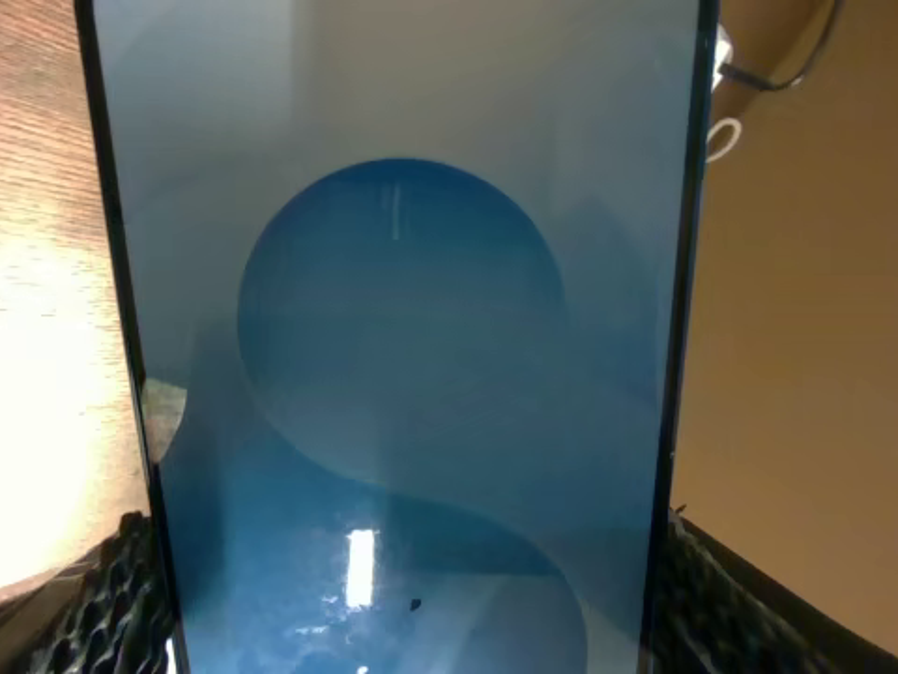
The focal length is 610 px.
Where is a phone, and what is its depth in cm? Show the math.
Location: (401, 169)
Endpoints: (126, 337), (683, 337)
Apparent size = 683 - 126 = 557 px
True size: about 8.2 cm
Depth = focal length * true size / apparent size = 610 * 8.2 / 557 = 9.0 cm
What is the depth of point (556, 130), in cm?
8.3
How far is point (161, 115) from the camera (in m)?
0.080
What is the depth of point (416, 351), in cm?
8.9
